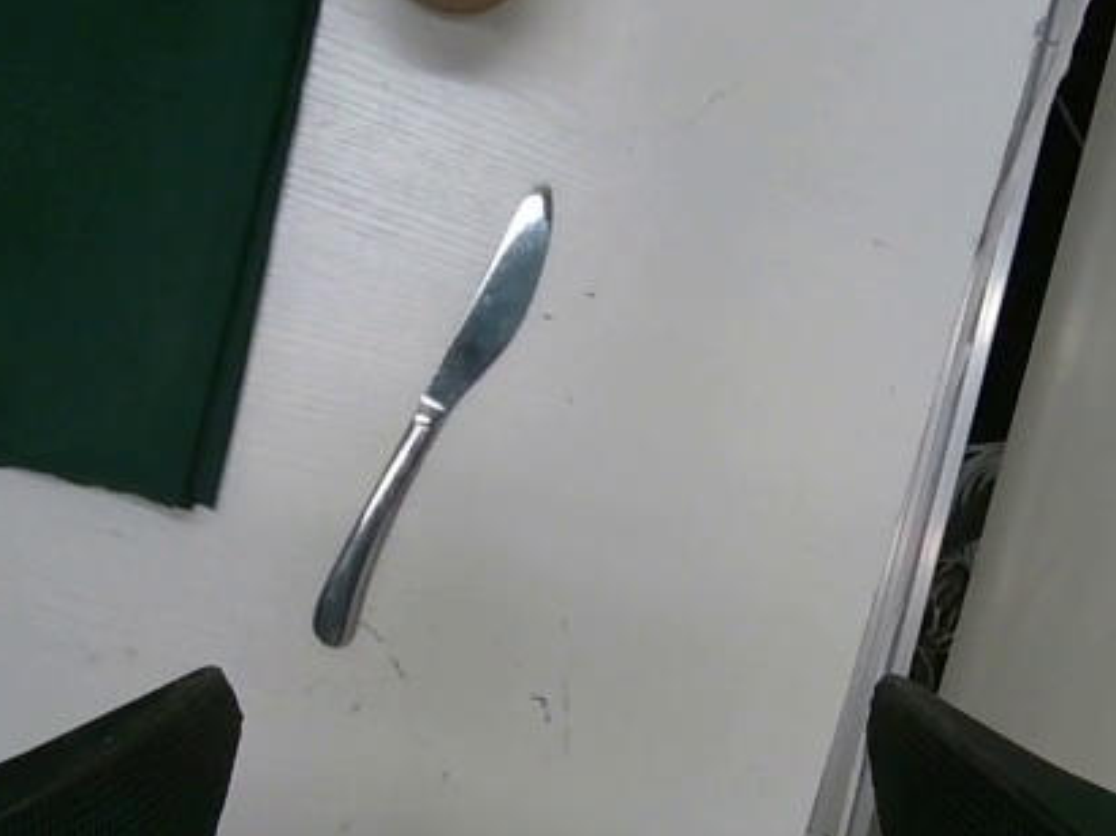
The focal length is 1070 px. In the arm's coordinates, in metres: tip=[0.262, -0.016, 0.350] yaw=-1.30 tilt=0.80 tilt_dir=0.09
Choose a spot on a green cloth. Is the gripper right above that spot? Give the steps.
Green cloth: at (12, 126)
Spot straight below the gripper: (446, 537)
Error right in the picture ≈ -0.174 m
Error up in the picture ≈ 0.169 m
Picture right, in the arm's axes = (cos(yaw), sin(yaw)) = (cos(-1.30), sin(-1.30)) = (0.267, -0.964)
Picture up, in the arm's axes = (-sin(yaw), cos(yaw)) = (0.964, 0.267)
Move = error right · picture right + error up · picture up = -0.174 · (0.267, -0.964) + 0.169 · (0.964, 0.267) = (0.116, 0.213) m
Goal = tip + move = (0.262, -0.016) + (0.116, 0.213) = (0.378, 0.197) m
Length of the move = √(0.116² + 0.213²) = 0.243 m
Lined up (within 0.02 m)? 0.243 ≥ 0.02, so no
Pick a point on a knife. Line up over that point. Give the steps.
Knife: at (514, 275)
Spot straight below the gripper: (446, 537)
Error right in the picture ≈ 0.030 m
Error up in the picture ≈ 0.117 m
Picture right, in the arm's axes = (cos(yaw), sin(yaw)) = (cos(-1.30), sin(-1.30)) = (0.267, -0.964)
Picture up, in the arm's axes = (-sin(yaw), cos(yaw)) = (0.964, 0.267)
Move = error right · picture right + error up · picture up = 0.030 · (0.267, -0.964) + 0.117 · (0.964, 0.267) = (0.121, 0.002) m
Goal = tip + move = (0.262, -0.016) + (0.121, 0.002) = (0.383, -0.014) m
Length of the move = √(0.121² + 0.002²) = 0.121 m
Lined up already (within 0.02 m)? 0.121 ≥ 0.02, so no
